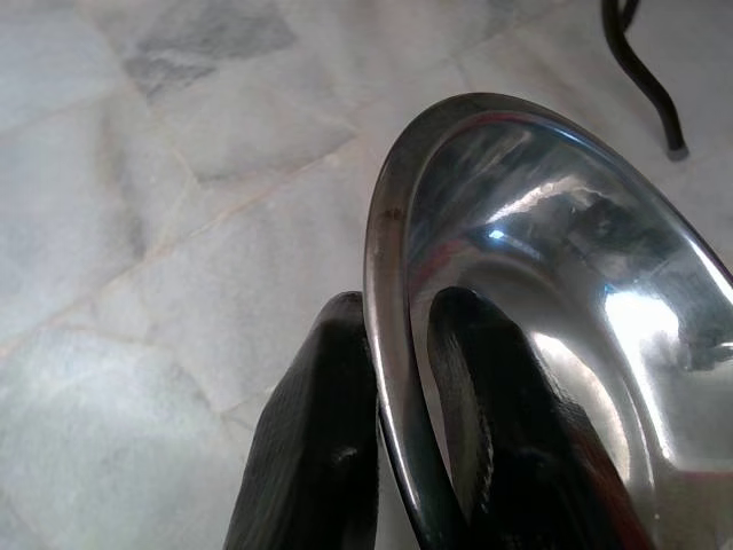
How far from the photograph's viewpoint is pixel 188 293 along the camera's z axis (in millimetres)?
677

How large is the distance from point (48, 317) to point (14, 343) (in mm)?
57

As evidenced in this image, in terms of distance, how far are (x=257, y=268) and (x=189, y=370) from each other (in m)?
0.174

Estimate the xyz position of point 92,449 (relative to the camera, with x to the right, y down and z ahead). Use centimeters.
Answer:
(-38.9, 24.1, 64.2)

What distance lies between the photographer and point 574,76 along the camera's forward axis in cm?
82.1

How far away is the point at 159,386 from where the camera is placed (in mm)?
658

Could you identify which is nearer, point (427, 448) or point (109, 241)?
point (427, 448)

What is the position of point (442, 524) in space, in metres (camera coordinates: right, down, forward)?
(0.009, 0.032, 0.061)

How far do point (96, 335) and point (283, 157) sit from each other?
0.375 m

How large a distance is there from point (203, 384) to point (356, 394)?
65.6 cm

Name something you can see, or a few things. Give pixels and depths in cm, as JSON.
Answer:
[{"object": "bowl", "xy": [549, 345], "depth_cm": 17.2}]

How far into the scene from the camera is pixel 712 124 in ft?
2.692

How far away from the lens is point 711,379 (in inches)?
6.47

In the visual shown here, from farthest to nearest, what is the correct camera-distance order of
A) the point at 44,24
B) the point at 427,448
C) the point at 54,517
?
1. the point at 44,24
2. the point at 54,517
3. the point at 427,448

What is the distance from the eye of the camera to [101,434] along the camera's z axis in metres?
0.644

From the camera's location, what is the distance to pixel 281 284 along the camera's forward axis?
2.246 feet

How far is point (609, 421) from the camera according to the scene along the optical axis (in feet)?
0.551

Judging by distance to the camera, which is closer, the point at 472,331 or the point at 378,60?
the point at 472,331
